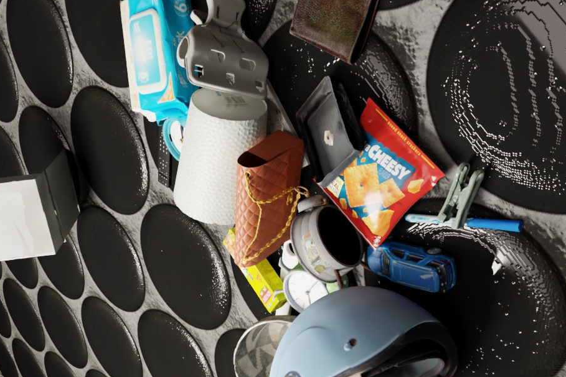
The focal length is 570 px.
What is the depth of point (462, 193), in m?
0.632
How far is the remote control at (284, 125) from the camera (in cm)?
81.6
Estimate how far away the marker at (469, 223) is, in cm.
66.8
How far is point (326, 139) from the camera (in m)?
0.711
